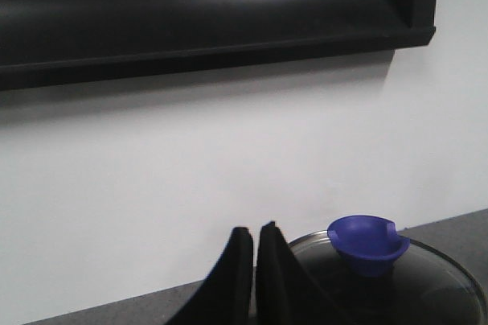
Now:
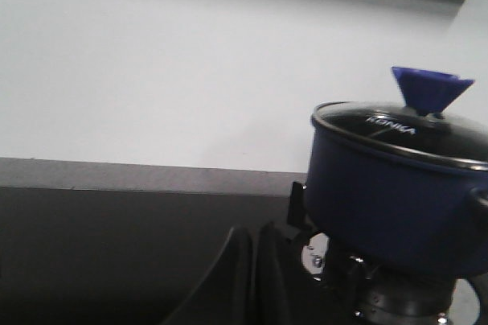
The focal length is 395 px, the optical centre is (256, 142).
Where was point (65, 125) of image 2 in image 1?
[13, 291]
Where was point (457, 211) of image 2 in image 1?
out of view
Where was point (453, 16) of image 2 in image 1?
[384, 75]
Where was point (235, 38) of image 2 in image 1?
[172, 156]
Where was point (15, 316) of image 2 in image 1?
out of view
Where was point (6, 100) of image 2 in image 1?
out of view
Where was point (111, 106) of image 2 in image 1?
[57, 259]
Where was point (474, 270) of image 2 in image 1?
out of view
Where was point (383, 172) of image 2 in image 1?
out of view
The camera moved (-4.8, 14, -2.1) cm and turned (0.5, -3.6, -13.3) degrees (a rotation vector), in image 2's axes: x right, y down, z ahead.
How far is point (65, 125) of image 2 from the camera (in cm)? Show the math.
In image 1: (13, 291)
Lens distortion: small
With the camera's turn undone = (13, 291) rotated by (-0.5, 3.6, 13.3) degrees = (19, 234)
Shift in y = 234 - 125 = 109 px
Pixels from centre = 234 - 142 = 92 px
Depth = (focal length * move down - pixels from centre * move ahead) / shift = (395 * 14 - 92 * (-2.1)) / 109 = (5530 - (-193.2)) / 109 = 5723.2 / 109 = 52.5 cm
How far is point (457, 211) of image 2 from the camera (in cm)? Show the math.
In image 1: out of view, so can't triangulate
Depth ≈ 25.0 cm
